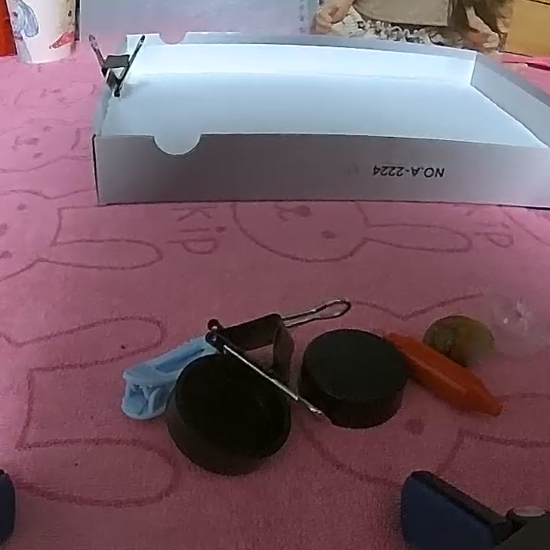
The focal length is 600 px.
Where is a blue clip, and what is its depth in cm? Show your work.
Location: (150, 382)
Edge pixels: (125, 413), (186, 342)
Apparent size = sqrt((186 - 125)**2 + (413 - 342)**2) = 94 px
Real size ~ 2.9 cm
Distance = focal length * real size / apparent size = 600 * 2.9 / 94 = 18.5 cm
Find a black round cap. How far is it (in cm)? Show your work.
Location: (355, 375)
Edge pixels: (300, 370), (404, 387)
Apparent size = sqrt((404 - 300)**2 + (387 - 370)**2) = 105 px
Real size ~ 3.3 cm
Distance = focal length * real size / apparent size = 600 * 3.3 / 105 = 18.9 cm
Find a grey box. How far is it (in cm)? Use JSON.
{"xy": [207, 114], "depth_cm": 36.1}
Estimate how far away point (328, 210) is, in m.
0.273
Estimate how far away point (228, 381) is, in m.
0.163
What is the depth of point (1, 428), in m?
0.174
